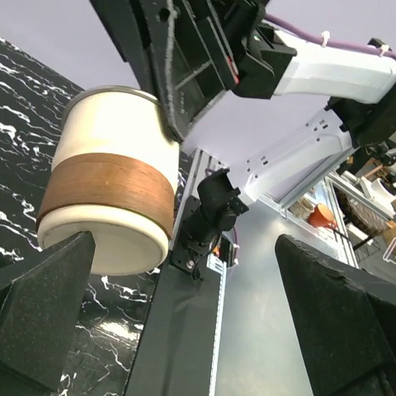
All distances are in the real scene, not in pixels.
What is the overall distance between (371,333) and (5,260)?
449 mm

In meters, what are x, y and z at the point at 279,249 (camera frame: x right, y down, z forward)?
(0.038, 0.024, 0.150)

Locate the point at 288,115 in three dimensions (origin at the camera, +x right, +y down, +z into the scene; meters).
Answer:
(0.225, -0.204, 0.808)

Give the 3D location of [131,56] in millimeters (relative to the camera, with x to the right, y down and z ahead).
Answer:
(-42, -89, 202)

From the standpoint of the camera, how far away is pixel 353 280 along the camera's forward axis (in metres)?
0.092

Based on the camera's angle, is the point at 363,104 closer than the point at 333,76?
No

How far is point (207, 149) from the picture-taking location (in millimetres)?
893

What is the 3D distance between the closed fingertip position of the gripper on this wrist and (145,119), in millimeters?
72

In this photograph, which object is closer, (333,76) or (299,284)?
(299,284)

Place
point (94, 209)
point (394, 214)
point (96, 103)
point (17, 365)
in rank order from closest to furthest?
point (17, 365) < point (94, 209) < point (96, 103) < point (394, 214)

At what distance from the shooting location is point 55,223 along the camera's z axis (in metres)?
0.139

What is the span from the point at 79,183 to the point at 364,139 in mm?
463

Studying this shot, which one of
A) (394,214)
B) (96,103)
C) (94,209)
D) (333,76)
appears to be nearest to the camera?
(94,209)

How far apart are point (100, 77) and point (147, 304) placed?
56.7cm

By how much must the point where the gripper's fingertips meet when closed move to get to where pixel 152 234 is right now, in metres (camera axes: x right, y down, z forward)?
(-0.015, -0.004, 0.001)

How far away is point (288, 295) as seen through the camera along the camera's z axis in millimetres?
135

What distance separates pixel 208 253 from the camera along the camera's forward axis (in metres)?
0.623

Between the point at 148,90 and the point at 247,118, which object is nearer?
the point at 148,90

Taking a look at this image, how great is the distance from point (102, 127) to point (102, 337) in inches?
13.68

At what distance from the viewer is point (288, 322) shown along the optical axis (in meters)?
0.637

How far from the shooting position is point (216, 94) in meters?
0.231

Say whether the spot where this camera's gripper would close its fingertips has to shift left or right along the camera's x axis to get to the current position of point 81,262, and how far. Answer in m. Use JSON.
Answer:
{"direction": "left", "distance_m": 0.043}

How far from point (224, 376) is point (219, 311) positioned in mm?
105

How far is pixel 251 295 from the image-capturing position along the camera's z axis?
0.626 metres

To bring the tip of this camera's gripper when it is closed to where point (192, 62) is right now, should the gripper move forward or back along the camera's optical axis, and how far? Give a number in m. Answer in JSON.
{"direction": "forward", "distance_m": 0.071}

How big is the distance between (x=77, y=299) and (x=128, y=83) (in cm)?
74.0

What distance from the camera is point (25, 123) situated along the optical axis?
0.586m
